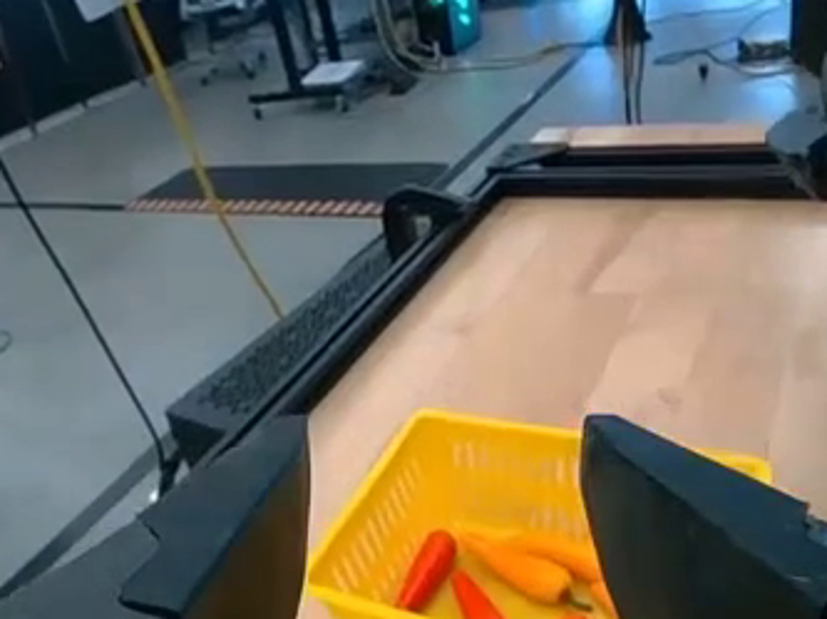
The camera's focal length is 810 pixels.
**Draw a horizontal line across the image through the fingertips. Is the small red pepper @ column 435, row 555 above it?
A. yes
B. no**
B

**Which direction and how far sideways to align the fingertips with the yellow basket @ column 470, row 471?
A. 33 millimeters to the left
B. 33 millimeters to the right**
B

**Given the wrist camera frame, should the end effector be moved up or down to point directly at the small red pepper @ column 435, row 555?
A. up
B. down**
B

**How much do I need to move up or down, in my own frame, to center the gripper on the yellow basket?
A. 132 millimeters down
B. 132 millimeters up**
A

